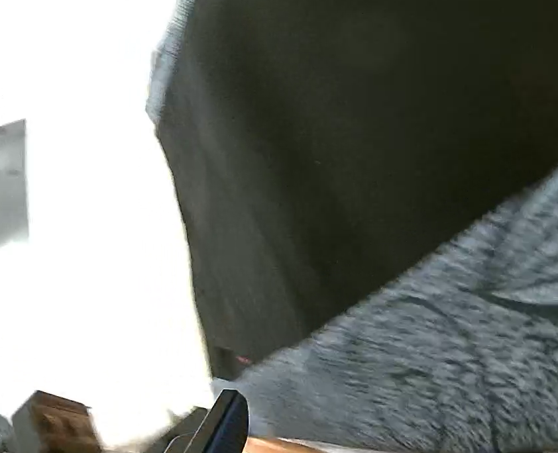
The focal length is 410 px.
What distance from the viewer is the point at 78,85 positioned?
1405 mm

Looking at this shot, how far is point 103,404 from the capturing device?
4.003 feet

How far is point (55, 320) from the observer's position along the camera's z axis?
48.74 inches

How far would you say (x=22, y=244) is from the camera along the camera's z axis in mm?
1278

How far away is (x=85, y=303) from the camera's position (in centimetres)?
129.5

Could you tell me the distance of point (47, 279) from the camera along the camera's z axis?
1.274m

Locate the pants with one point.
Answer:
(462,107)

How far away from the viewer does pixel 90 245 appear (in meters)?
1.331

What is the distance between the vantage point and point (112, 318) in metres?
1.320
